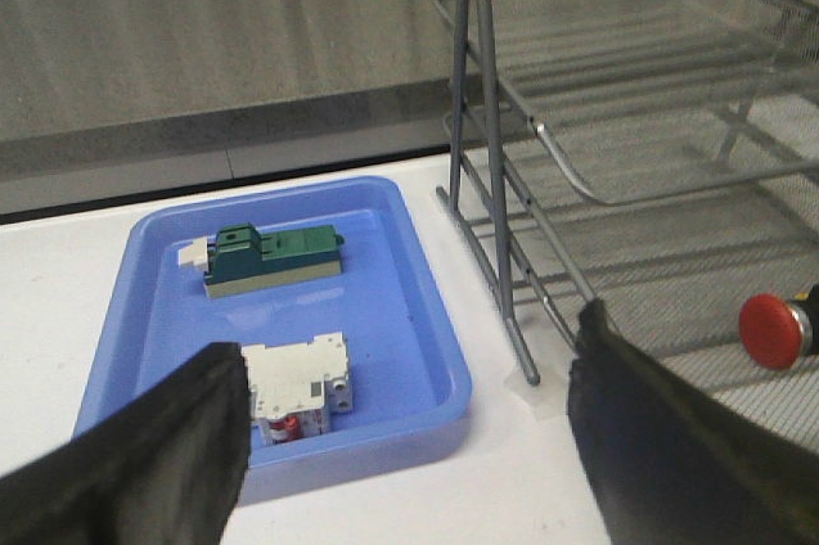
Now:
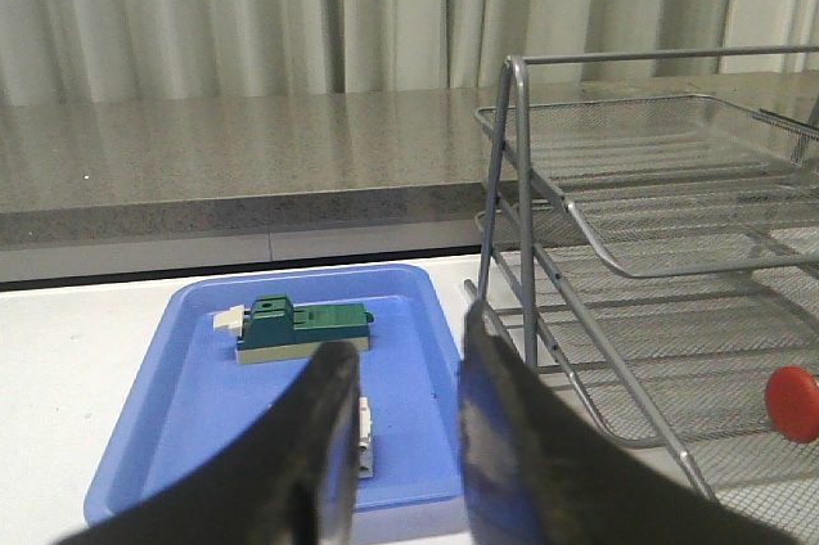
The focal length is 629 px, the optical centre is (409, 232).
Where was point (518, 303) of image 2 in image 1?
[491, 208]
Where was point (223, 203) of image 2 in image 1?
[171, 122]
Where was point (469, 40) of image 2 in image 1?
out of view
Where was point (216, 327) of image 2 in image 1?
[181, 263]
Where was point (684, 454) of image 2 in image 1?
hidden
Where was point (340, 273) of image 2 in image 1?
[306, 191]
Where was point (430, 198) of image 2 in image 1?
[393, 99]
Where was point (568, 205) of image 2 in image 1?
[538, 127]
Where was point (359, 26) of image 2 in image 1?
out of view
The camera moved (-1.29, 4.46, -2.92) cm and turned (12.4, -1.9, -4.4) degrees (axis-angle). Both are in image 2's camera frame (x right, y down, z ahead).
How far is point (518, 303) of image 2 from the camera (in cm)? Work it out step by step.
Same point in image 1: (491, 208)
Lens distortion: small
Without the rotation = (491, 208) rotated by (-12.4, 1.9, 4.4) degrees = (510, 353)
Disparity in y = 353 - 303 = 50 px
Pixels from centre = 353 - 232 = 121 px
Depth = (focal length * move down - pixels from centre * move ahead) / disparity = (629 * 4.46 - 121 * (-2.92)) / 50 = (2805.34 - (-353.32)) / 50 = 3158.66 / 50 = 63.2 cm
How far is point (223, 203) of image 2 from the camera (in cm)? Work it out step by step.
Same point in image 1: (171, 122)
Lens distortion: small
Without the rotation = (171, 122) rotated by (-12.4, 1.9, 4.4) degrees = (202, 243)
Disparity in y = 243 - 203 = 40 px
Pixels from centre = 243 - 232 = 11 px
Depth = (focal length * move down - pixels from centre * move ahead) / disparity = (629 * 4.46 - 11 * (-2.92)) / 40 = (2805.34 - (-32.12)) / 40 = 2837.46 / 40 = 70.9 cm
